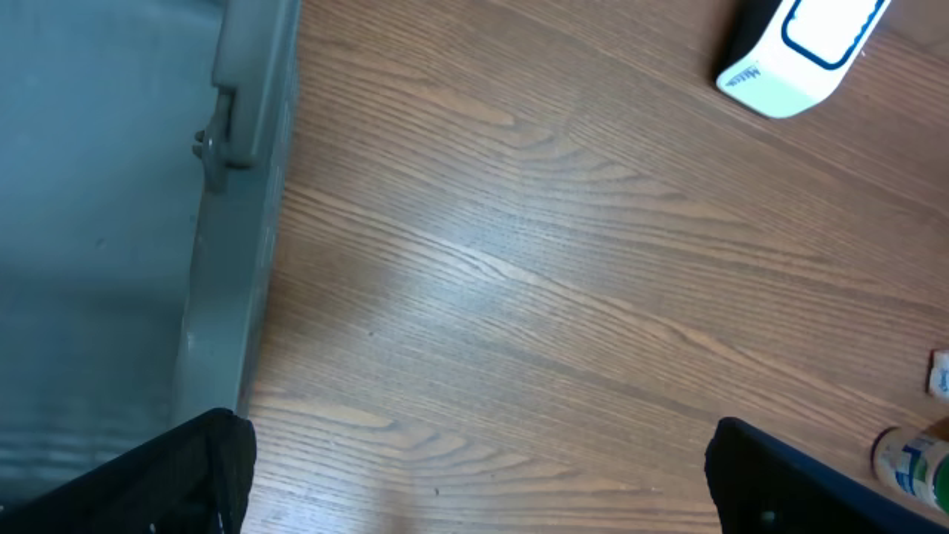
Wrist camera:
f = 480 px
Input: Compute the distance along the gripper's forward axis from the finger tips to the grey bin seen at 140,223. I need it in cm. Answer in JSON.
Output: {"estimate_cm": 26.6}
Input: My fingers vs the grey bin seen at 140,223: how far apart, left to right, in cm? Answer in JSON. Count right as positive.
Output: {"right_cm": -25.4}
